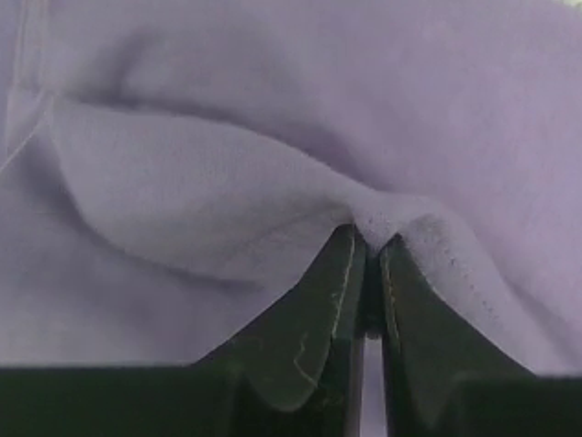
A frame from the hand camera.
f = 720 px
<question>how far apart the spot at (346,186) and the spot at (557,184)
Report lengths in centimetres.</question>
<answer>The distance is about 6.9 cm.</answer>
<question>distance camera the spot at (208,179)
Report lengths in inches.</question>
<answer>I'd say 7.6 in.</answer>
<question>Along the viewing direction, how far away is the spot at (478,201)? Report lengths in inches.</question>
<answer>I'd say 8.4 in.</answer>
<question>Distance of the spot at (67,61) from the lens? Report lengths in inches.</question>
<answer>8.3 in, roughly.</answer>
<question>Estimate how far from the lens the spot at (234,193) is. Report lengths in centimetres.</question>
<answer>I'd say 19.1 cm.</answer>
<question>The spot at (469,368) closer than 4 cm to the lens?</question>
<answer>No</answer>
